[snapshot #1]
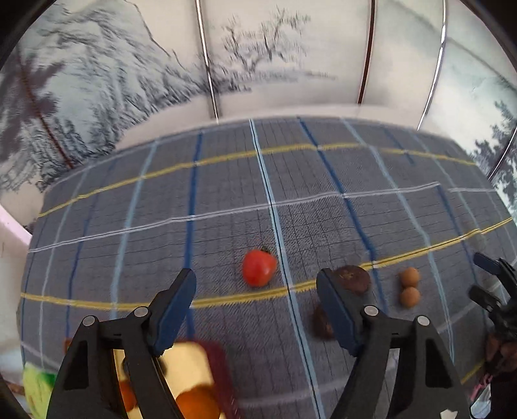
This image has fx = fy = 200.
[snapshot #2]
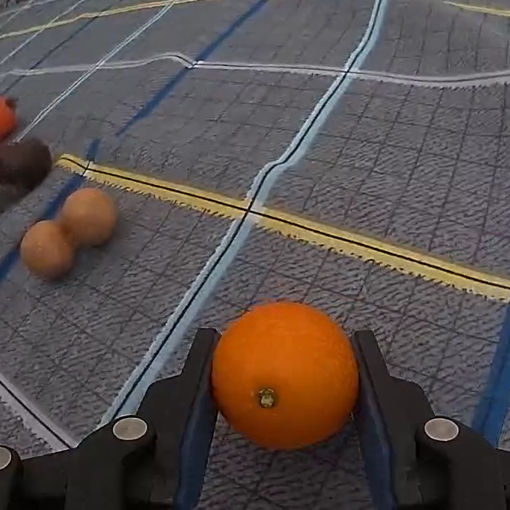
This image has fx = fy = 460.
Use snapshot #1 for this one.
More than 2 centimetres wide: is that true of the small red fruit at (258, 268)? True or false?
true

